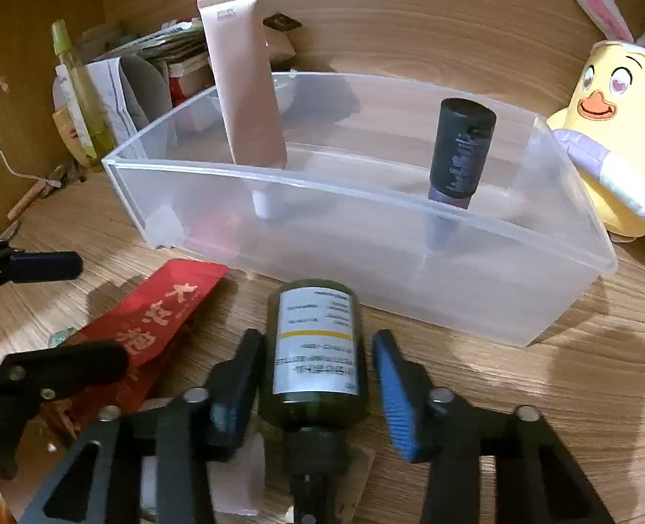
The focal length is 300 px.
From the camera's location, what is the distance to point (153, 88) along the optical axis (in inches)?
9.63

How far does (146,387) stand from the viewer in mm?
110

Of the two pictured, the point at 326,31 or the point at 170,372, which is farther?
the point at 326,31

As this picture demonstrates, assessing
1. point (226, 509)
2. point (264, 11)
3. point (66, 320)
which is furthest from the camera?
point (264, 11)

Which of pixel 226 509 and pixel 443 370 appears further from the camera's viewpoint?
pixel 443 370

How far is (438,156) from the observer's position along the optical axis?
5.04 inches

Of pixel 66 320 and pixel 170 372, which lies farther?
pixel 66 320

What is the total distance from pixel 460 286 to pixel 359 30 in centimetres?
29.7

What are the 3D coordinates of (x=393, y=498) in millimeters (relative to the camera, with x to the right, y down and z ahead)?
(29, 96, 92)

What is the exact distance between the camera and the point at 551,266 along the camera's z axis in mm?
86

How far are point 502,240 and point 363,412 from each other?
75 mm

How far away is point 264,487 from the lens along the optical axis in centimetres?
8.9

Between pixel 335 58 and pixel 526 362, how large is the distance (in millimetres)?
343

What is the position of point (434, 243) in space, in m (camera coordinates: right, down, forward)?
(0.041, -0.007, 0.103)

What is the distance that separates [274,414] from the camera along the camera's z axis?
0.090m

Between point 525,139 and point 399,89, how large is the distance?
108 mm

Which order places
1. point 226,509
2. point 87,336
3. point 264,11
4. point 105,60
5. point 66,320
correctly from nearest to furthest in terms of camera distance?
point 226,509, point 87,336, point 66,320, point 105,60, point 264,11

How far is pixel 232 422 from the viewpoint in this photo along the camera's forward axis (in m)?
0.069

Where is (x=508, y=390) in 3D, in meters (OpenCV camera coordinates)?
(0.092, 0.063, 0.117)

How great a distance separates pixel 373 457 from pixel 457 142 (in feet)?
0.440

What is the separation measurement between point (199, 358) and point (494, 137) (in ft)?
0.834

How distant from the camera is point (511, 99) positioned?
0.806 feet

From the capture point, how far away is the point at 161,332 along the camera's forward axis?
12.9 centimetres
